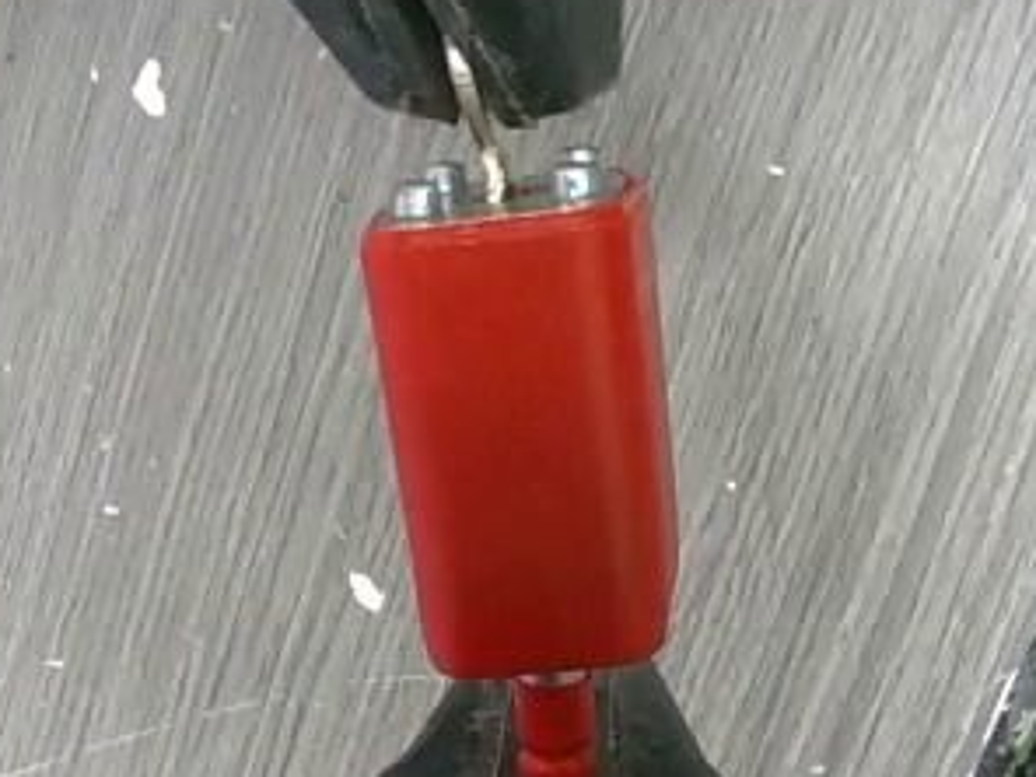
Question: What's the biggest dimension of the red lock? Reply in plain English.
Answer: The longest side of the red lock is approximately 3.0 centimeters.

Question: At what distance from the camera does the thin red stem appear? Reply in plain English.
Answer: The thin red stem is at a depth of 10.4 centimeters.

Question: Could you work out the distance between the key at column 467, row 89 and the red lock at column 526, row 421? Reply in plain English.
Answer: distance from the key to the red lock is roughly 2.3 centimeters

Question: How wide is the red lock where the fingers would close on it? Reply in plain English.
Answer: The real-world width of the red lock is close to 1.8 centimeters.

